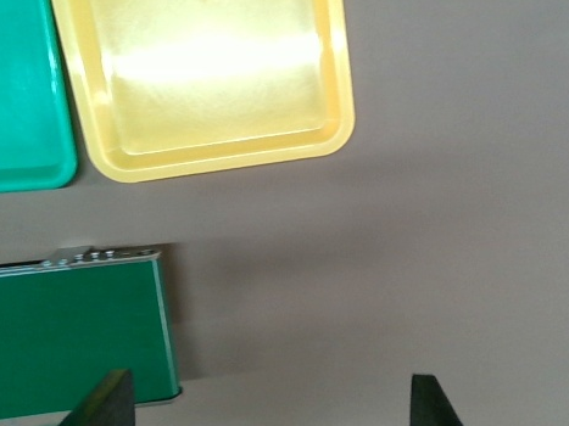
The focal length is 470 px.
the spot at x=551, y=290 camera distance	56 centimetres
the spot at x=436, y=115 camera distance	50 centimetres
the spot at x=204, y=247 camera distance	52 centimetres
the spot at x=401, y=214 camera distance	53 centimetres
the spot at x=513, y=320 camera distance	56 centimetres
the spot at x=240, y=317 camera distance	54 centimetres
